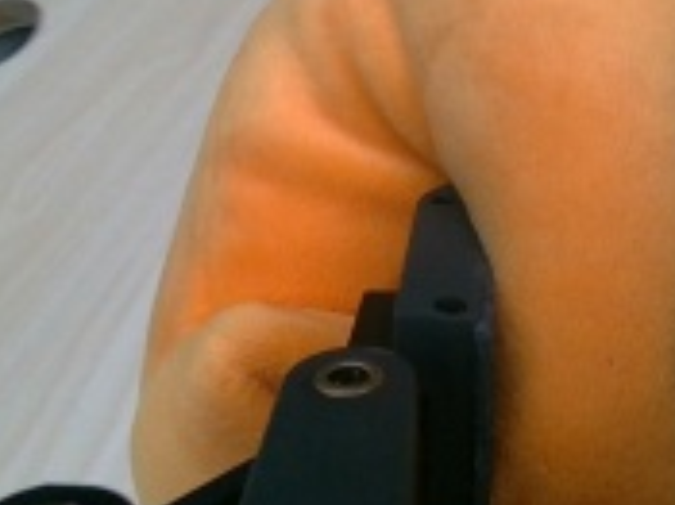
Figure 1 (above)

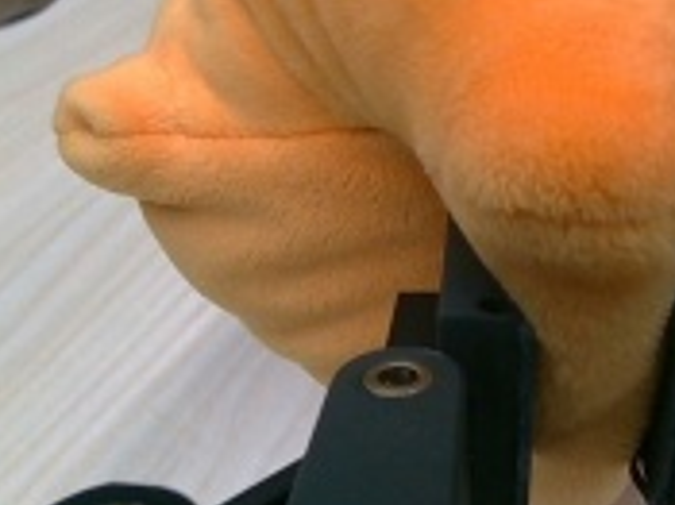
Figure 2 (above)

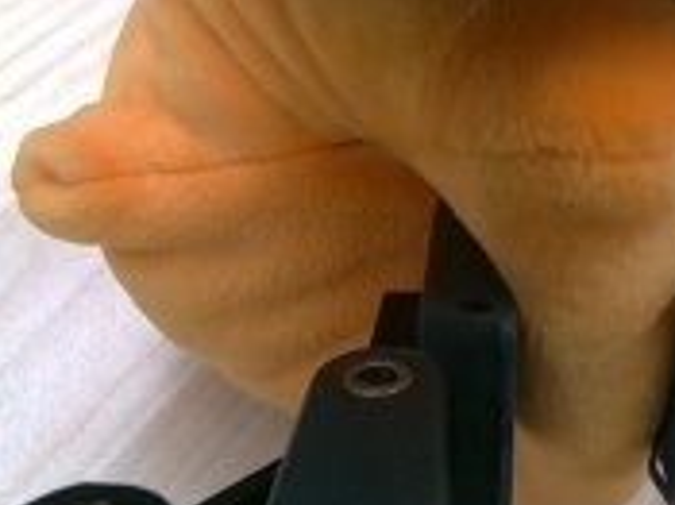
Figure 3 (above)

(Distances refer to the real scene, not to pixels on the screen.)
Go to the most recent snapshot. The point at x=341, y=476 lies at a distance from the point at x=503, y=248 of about 3 cm.
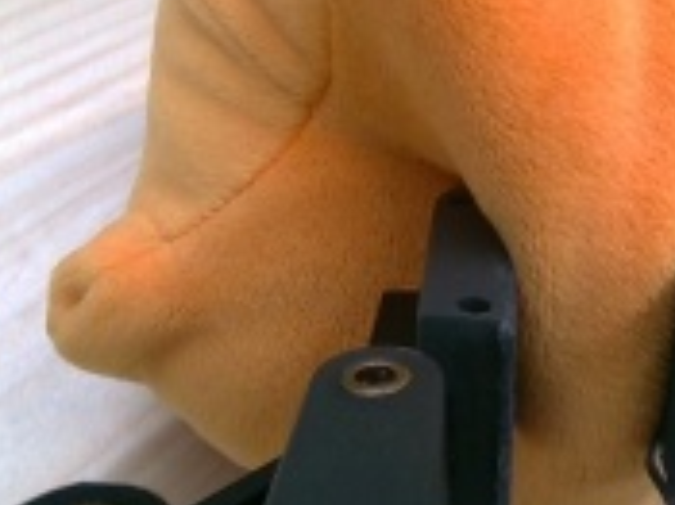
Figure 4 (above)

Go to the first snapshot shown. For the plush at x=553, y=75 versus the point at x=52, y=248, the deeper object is the point at x=52, y=248.
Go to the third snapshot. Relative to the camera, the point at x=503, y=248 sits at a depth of 8 cm.
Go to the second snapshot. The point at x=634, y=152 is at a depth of 7 cm.
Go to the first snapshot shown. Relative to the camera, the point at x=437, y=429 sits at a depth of 8 cm.
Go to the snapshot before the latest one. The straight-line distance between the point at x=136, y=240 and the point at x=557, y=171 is 6 cm.
